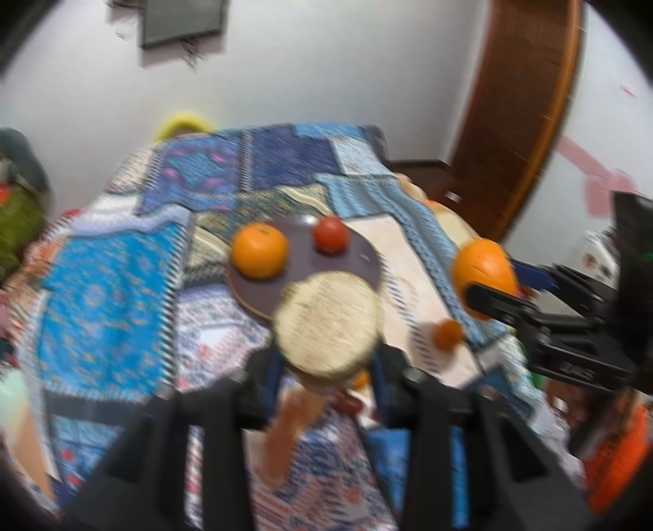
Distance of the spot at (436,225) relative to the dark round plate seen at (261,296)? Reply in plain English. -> roughly 32.6 centimetres
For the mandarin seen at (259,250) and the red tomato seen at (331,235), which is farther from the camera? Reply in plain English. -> The red tomato, it's more distant.
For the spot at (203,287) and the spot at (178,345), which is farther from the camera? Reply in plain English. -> The spot at (203,287) is more distant.
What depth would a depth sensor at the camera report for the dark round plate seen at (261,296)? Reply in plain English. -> The dark round plate seen at (261,296) sits about 27.3 centimetres away.
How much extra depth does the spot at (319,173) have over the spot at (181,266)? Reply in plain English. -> The spot at (319,173) is 19.1 centimetres farther back.
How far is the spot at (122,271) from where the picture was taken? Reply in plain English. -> The depth is 24.3 centimetres.
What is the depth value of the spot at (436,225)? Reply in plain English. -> I'd say 42.2 centimetres.
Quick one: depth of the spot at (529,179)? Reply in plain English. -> The camera is 89.9 centimetres from the spot at (529,179).
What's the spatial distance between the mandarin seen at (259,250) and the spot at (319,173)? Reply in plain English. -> I get 27.9 centimetres.
